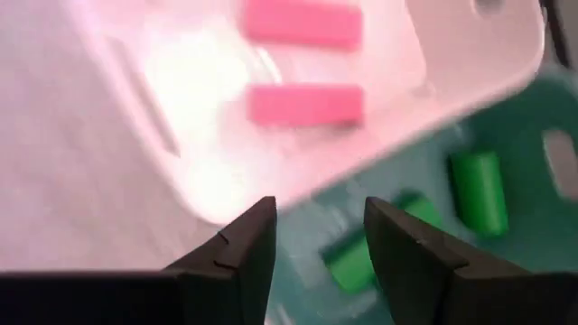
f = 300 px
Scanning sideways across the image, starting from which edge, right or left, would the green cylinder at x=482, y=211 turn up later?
left
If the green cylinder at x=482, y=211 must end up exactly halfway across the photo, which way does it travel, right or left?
left
